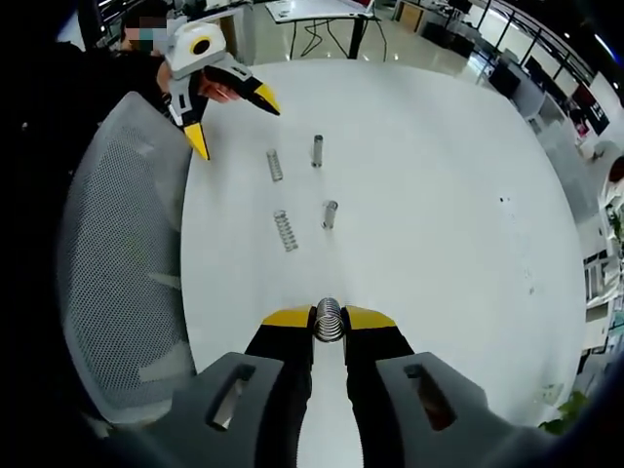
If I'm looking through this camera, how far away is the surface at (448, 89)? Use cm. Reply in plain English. The distance between the lens and the surface at (448, 89) is 46.3 cm.
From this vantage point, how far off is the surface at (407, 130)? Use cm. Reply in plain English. Along the camera's viewing axis, the surface at (407, 130) is 37.9 cm out.
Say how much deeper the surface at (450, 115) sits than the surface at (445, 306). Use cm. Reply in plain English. How much farther the surface at (450, 115) is than the surface at (445, 306) from the camera: 18.0 cm.
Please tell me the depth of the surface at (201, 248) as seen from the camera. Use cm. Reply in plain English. From the lens, the surface at (201, 248) is about 24.8 cm away.
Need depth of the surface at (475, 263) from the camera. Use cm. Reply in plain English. In camera coordinates, the surface at (475, 263) has a depth of 26.7 cm.
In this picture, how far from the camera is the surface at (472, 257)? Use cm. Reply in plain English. Along the camera's viewing axis, the surface at (472, 257) is 27.2 cm out.
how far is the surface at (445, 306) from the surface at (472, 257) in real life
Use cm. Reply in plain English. The 3D distance between the surface at (472, 257) and the surface at (445, 306) comes to 10.3 cm.
